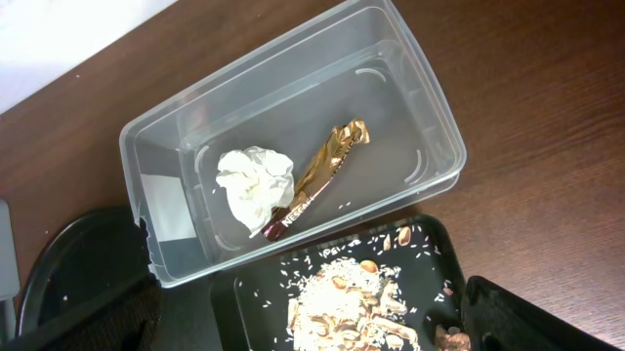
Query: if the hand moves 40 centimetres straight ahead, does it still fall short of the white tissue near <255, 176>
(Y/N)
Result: N.
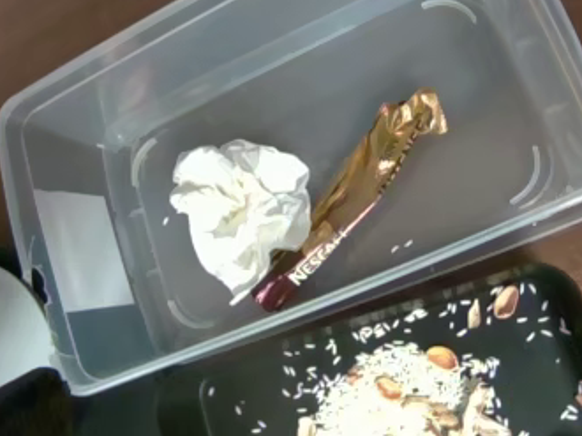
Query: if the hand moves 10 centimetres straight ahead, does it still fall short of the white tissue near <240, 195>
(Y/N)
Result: Y.
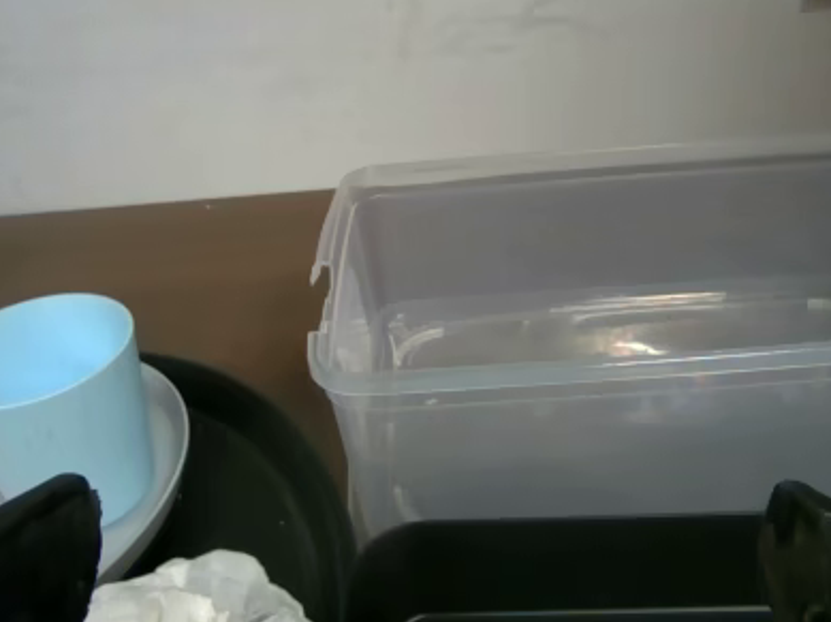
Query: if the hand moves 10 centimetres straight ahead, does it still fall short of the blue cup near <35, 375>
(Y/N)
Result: Y.
